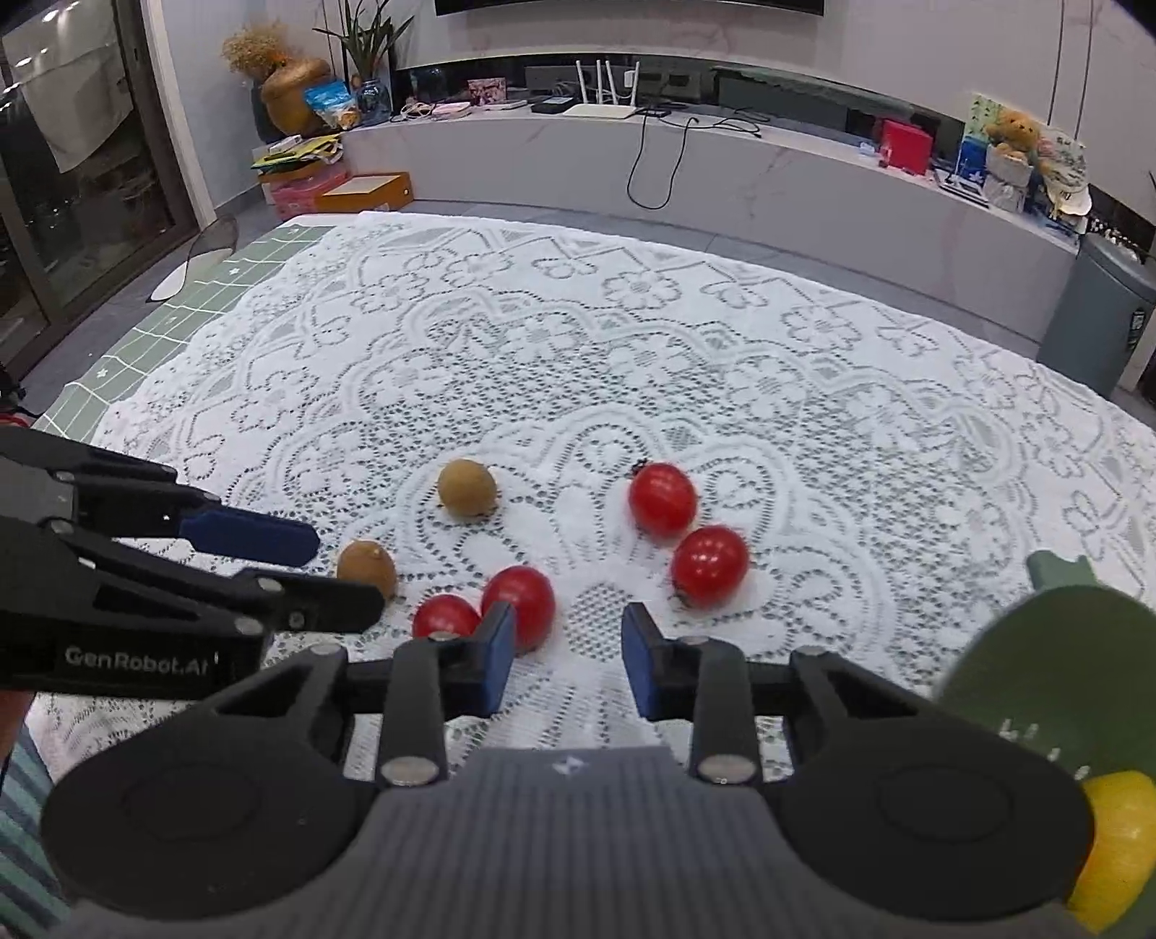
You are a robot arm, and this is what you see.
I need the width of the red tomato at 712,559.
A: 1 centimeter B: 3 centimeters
B
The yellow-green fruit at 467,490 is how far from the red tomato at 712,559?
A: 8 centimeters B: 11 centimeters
B
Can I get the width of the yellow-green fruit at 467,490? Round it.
3 centimeters
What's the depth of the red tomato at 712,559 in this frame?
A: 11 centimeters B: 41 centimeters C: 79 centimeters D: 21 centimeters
D
